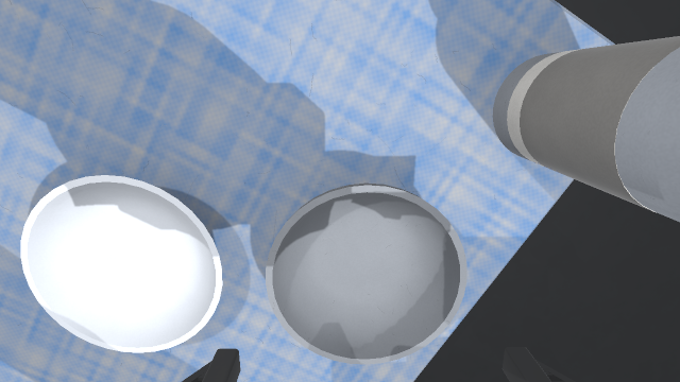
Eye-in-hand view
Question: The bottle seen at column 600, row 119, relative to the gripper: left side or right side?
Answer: Relative to the end effector, the bottle seen at column 600, row 119 falls on the right.

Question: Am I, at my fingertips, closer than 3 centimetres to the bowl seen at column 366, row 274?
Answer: no

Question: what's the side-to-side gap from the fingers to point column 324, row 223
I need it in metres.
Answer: With respect to the gripper tips, the lateral displacement of point column 324, row 223 is 0.016 metres left.

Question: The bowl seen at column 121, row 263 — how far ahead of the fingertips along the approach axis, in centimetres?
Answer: Moving straight along its axis, the tool tip reaches the level of the bowl seen at column 121, row 263 after 7.7 centimetres.

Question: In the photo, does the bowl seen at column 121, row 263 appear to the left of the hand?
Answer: yes

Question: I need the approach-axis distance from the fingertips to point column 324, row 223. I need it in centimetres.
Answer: Looking down the gripper's axis, the fingertips are behind point column 324, row 223 by 7.5 centimetres.

